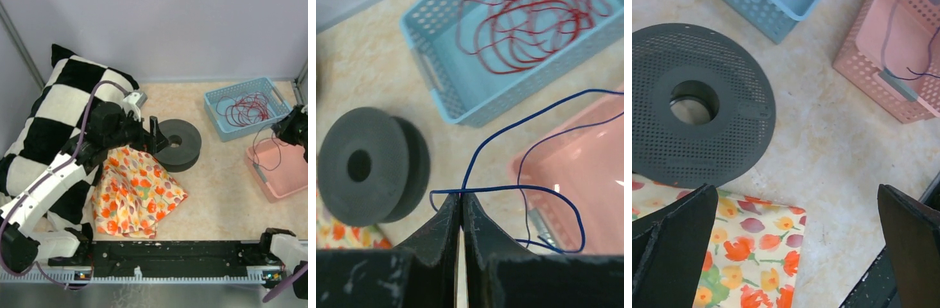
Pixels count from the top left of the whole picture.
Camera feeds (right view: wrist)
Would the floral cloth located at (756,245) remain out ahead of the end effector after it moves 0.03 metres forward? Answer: Yes.
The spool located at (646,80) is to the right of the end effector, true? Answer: No.
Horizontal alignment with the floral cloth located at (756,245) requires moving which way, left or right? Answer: Confirmed: left.
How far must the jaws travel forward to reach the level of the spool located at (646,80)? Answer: Looks like 17 centimetres.
